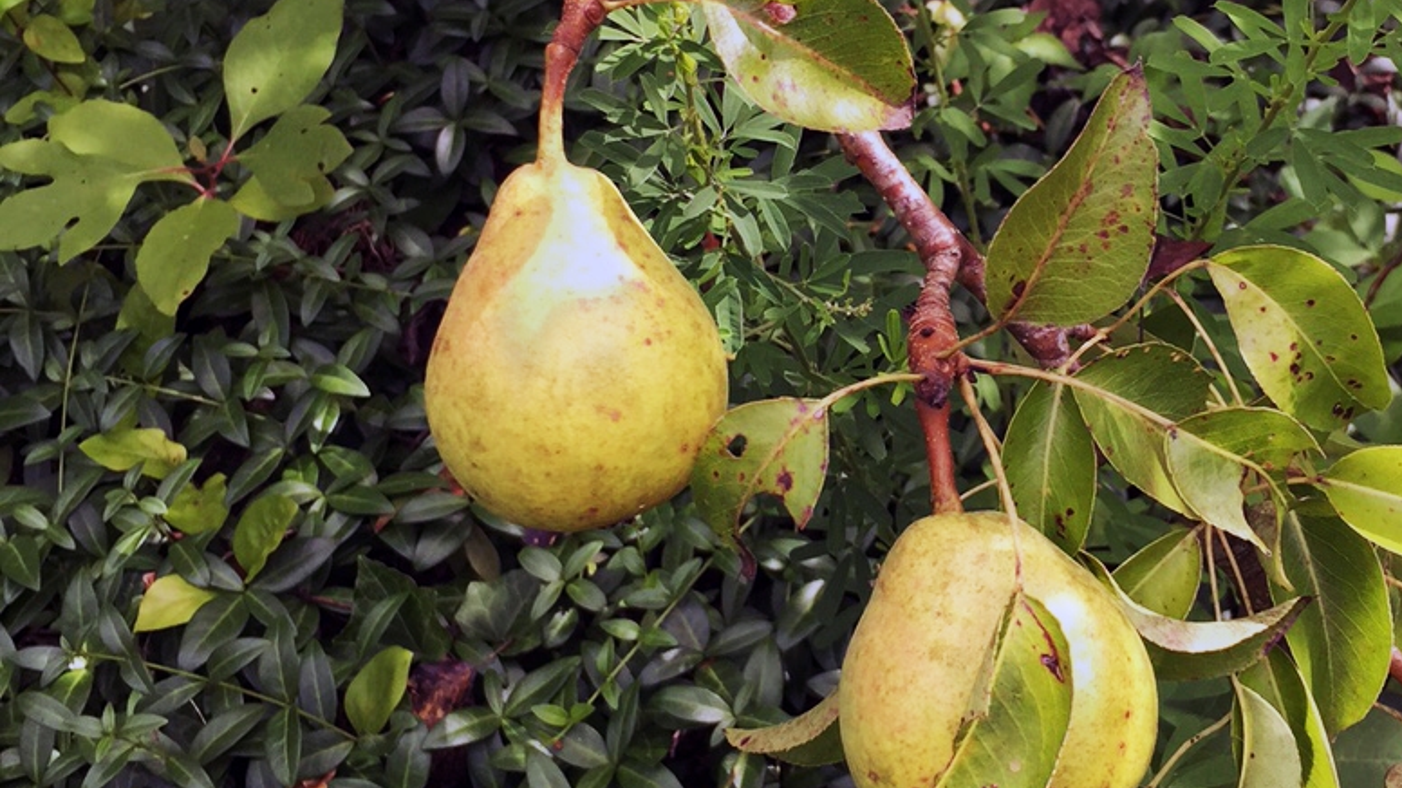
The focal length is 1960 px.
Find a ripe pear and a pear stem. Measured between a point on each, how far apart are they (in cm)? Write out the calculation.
Ripe pear: pixel (571, 358), depth ≈ 42.1 cm
Pear stem: pixel (575, 37), depth ≈ 44.2 cm
Difference across the image ≈ 7.2 cm
Depth difference = 44.2 - 42.1 = 2.1 cm
Straight-line distance = √(difference across the image² + depth difference²) = √(7.2² + 2.1²) = 7.5 cm
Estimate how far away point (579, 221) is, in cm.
44.2
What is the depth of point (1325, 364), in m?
0.465
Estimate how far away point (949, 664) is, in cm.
40.9
